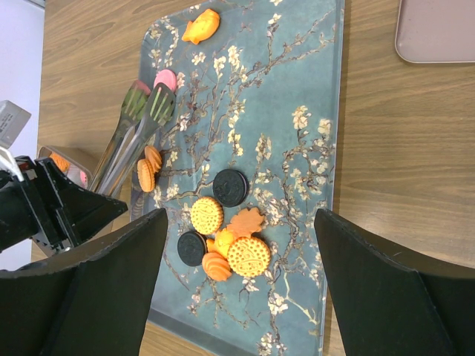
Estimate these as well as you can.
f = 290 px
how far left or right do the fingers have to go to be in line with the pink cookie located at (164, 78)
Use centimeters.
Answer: For the fingers to line up with the pink cookie located at (164, 78), the hand should shift 11.1 centimeters to the left.
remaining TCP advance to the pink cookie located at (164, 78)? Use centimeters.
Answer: In the gripper's forward direction, the gap from the tips to the pink cookie located at (164, 78) measures 30.1 centimeters.
